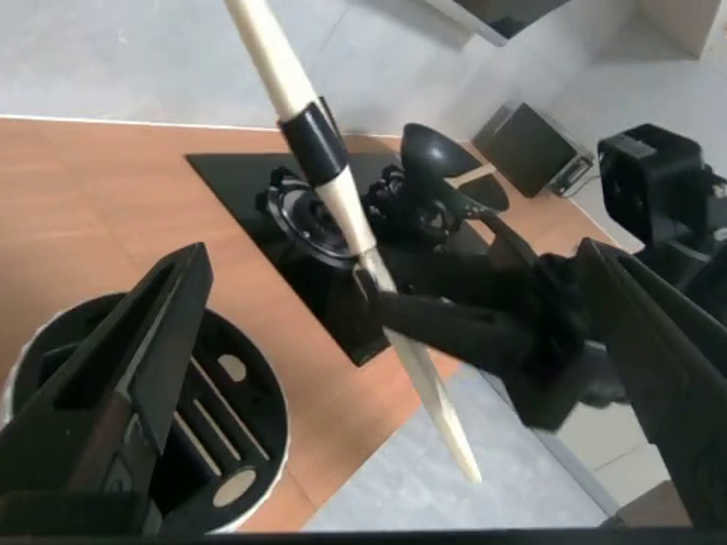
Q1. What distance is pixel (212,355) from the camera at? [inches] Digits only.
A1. 11.5

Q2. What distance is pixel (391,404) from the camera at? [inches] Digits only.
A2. 26.8

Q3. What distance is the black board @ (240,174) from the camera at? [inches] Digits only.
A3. 31.6

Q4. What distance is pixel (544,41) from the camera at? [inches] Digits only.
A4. 59.3

